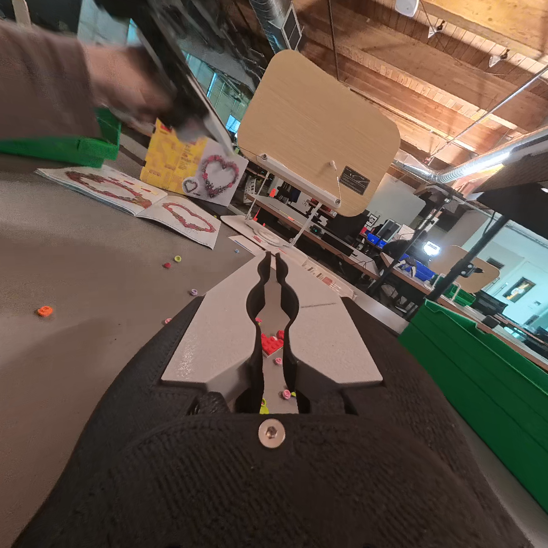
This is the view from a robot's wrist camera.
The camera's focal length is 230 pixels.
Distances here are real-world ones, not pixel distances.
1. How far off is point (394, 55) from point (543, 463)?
507.0 centimeters
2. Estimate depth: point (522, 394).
28.9 centimeters
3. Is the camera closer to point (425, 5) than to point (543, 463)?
no
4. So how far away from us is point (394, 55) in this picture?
352.2 centimeters
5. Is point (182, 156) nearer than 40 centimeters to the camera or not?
no
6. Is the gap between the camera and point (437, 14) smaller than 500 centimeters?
yes
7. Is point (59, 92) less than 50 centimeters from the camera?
yes
